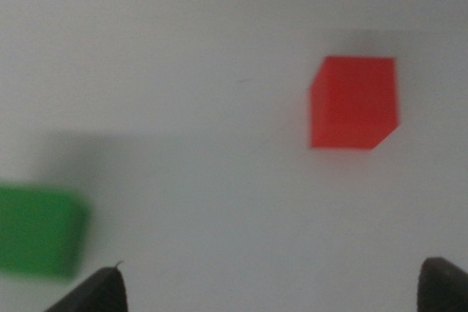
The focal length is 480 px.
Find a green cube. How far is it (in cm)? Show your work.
Location: (24, 230)
Edges: (22, 276), (36, 186)
Size in pixels = sqrt((36 - 22)**2 + (276 - 186)**2) = 91 px
True size ~ 5.3 cm
Depth = focal length * true size / size in pixels = 480 * 5.3 / 91 = 28.0 cm
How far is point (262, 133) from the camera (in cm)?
36.0
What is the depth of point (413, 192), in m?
0.36
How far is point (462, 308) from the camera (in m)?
0.10
